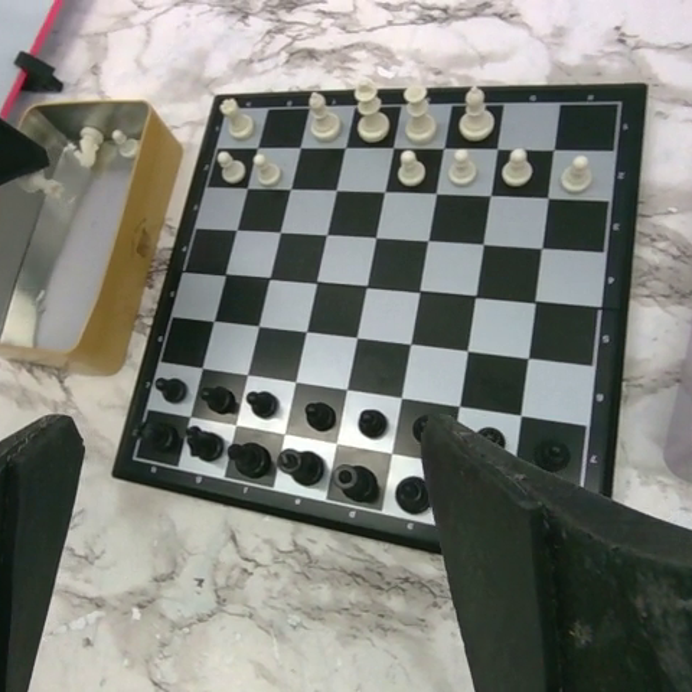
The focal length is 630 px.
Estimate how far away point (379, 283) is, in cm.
37.6
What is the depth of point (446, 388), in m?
0.35
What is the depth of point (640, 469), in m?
0.32
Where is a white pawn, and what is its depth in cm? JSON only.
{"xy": [515, 172], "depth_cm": 36.0}
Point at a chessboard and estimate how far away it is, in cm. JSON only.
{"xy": [395, 289], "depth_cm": 37.2}
